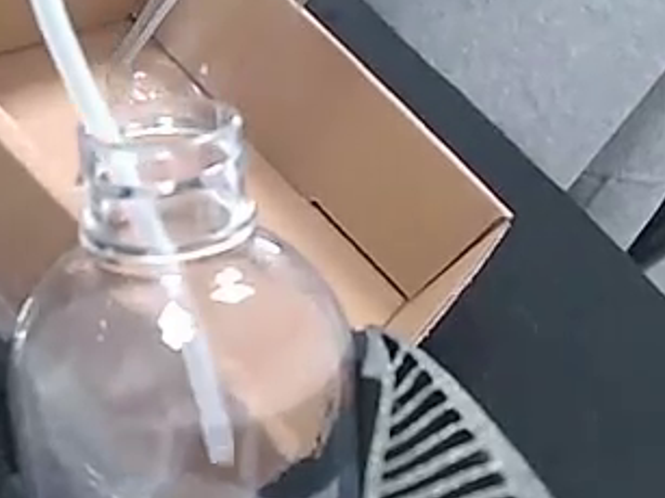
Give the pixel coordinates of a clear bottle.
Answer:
[176, 336]

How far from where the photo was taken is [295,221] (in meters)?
0.337

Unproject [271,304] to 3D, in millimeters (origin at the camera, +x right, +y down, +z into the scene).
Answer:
(-8, 7, 125)

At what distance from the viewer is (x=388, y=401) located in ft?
0.389

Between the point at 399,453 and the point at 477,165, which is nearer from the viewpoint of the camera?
the point at 399,453

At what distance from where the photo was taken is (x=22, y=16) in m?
0.296

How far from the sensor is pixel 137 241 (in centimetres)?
12.0

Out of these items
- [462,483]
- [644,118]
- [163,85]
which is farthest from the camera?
[644,118]

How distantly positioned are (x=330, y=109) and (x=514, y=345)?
11.0cm

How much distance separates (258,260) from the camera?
12.7 centimetres

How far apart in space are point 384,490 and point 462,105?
0.370 m

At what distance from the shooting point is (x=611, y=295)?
0.427 metres

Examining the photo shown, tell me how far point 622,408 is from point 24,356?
29.6cm

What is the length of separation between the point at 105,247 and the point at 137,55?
213 mm

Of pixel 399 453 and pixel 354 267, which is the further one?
pixel 354 267

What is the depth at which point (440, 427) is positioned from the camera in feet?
0.370

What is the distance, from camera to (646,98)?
51.8 cm

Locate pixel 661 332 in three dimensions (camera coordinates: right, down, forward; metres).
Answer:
(0.135, 0.034, 0.431)
